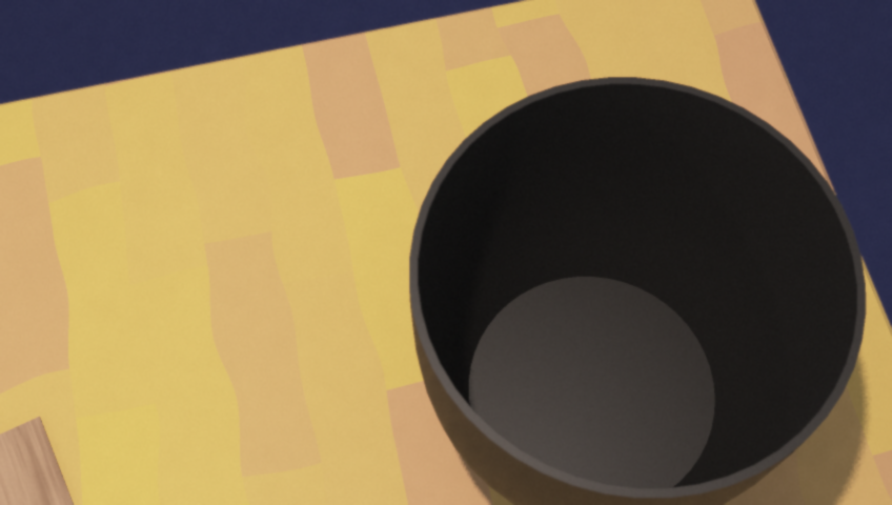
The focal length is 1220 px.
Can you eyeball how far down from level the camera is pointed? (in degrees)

66°.

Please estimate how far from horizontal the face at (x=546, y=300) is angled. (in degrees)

0°.

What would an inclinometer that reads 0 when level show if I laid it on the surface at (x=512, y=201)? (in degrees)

83°.

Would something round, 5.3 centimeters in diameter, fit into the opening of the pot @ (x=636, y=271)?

Yes.

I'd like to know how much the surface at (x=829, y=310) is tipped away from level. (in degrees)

89°.

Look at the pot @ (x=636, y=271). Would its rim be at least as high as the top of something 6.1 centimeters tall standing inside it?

Yes.

